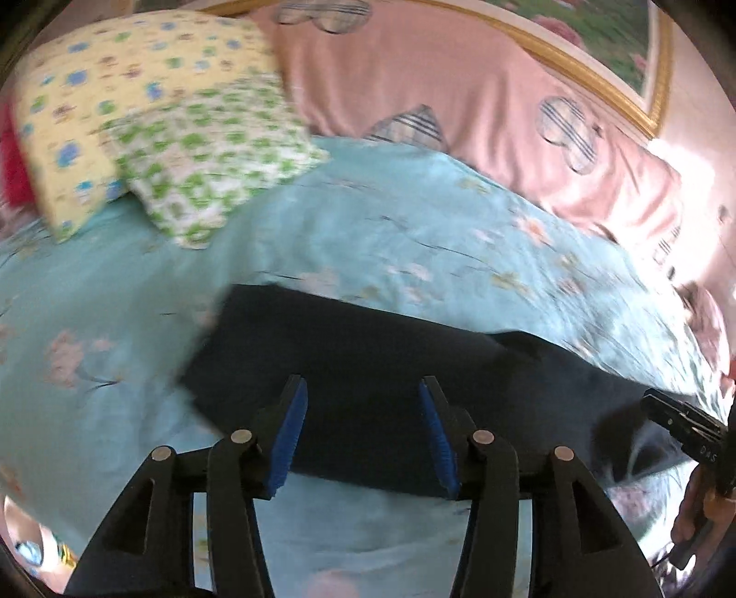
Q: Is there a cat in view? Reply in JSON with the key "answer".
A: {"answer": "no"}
Q: which is deeper the bed at 368,230 or point 370,322
Tell me briefly.
A: The bed at 368,230 is further.
Q: Let me know the depth of point 194,134. (Unit: cm) Tell me briefly.
A: Estimated at 28.0 centimeters.
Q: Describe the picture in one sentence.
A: Black gripper jaws with blue pads reach over a dark piece of fabric lying on a light blue floral bedsheet, with patterned pillows and a pink cloth behind.
